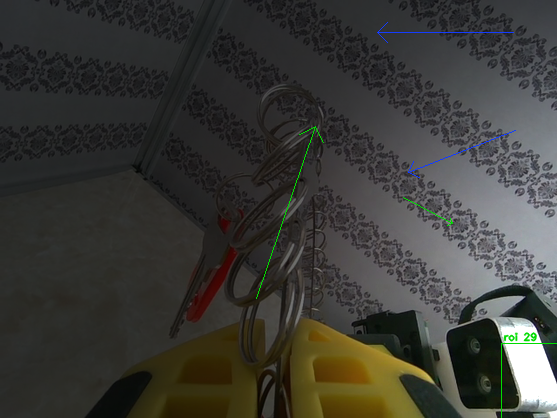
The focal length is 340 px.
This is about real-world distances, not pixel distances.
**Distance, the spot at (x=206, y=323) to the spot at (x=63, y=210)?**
~0.324 m.

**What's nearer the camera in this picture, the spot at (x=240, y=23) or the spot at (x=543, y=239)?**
The spot at (x=543, y=239).

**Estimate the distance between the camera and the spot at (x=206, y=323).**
~0.586 m.

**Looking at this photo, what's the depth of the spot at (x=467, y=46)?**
~0.567 m.

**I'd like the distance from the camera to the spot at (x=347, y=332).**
~0.793 m.

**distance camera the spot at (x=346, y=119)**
~0.676 m.

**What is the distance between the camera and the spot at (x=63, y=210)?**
~0.605 m.

